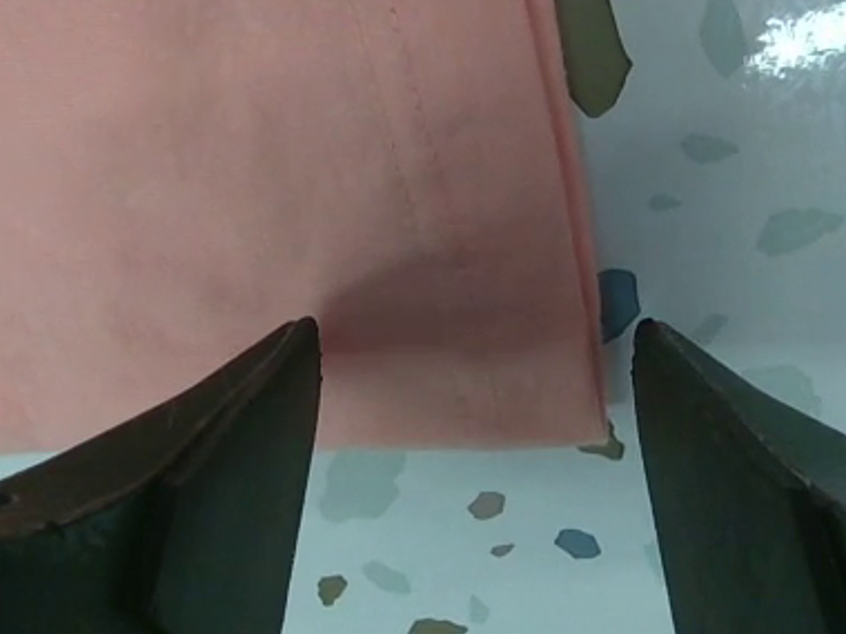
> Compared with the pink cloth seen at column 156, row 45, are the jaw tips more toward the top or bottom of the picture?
bottom
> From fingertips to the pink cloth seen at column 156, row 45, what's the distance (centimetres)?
7.1 cm
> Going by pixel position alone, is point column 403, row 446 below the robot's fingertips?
yes
